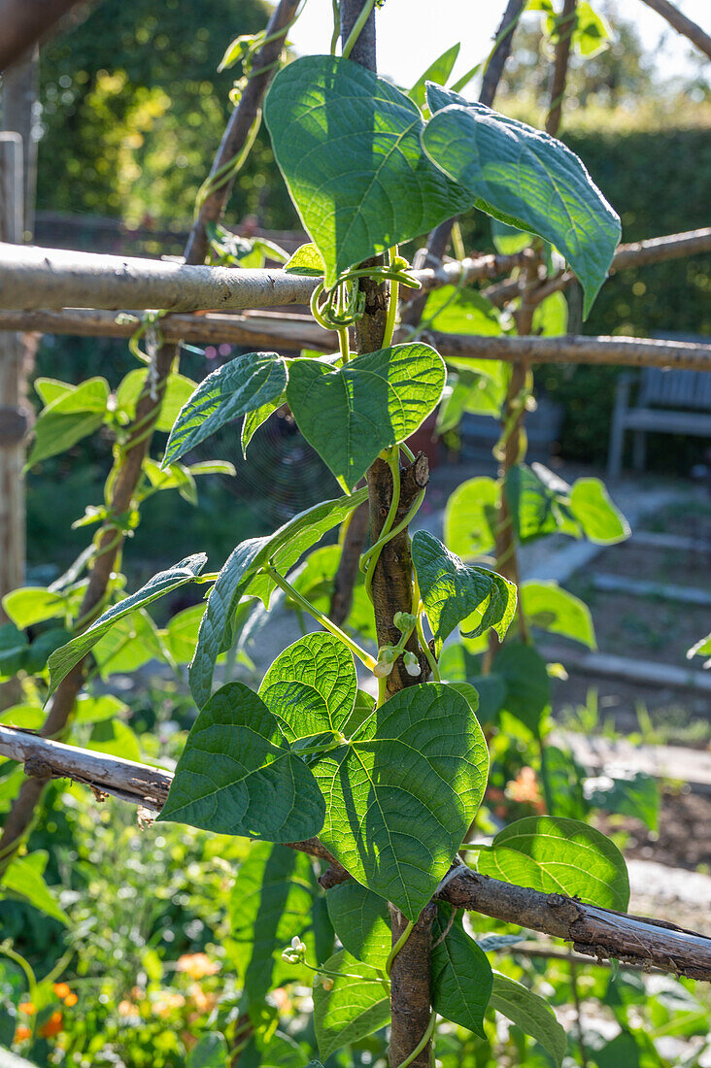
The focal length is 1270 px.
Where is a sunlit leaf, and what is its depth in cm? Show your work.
Pixel: (525, 182)
Opposite edges: (428, 100), (611, 256)
Size in pixels = √((611 − 428)² + (256 − 100)²) = 240 px
True size ≈ 12.6 cm
Distance from the camera = focal length × true size ÷ size in pixels = 1270 × 12.6 ÷ 240 = 66.7 cm
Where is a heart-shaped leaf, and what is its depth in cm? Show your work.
Pixel: (354, 160)
Opposite edges: (296, 60), (401, 239)
Size in pixels = √((401 − 296)² + (239 − 60)²) = 208 px
True size ≈ 11.4 cm
Distance from the camera = focal length × true size ÷ size in pixels = 1270 × 11.4 ÷ 208 = 69.6 cm
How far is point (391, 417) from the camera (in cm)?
74.9
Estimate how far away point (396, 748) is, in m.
0.816
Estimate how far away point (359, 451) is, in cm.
73.2
